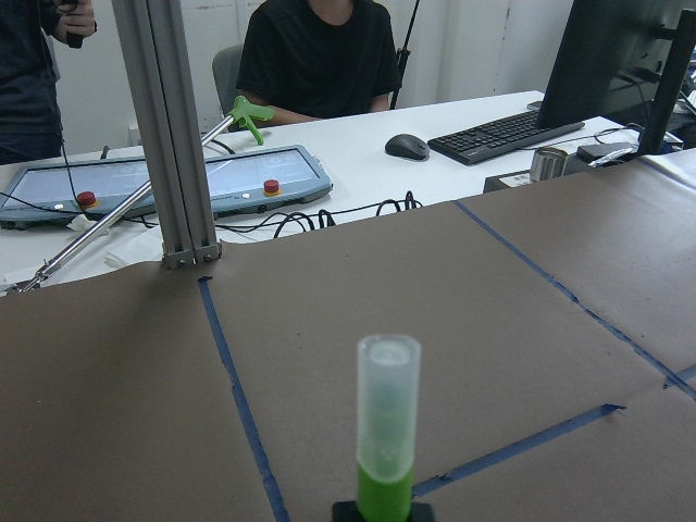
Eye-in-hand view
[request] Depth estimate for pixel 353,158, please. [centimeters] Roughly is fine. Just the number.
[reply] 117
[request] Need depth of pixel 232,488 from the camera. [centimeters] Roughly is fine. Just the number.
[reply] 40
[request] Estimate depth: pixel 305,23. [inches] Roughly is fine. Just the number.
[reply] 54
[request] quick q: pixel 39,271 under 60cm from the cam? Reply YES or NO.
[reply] NO
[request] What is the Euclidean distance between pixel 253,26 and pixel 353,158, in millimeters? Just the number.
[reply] 523
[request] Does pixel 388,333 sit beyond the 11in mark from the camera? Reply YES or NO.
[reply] YES
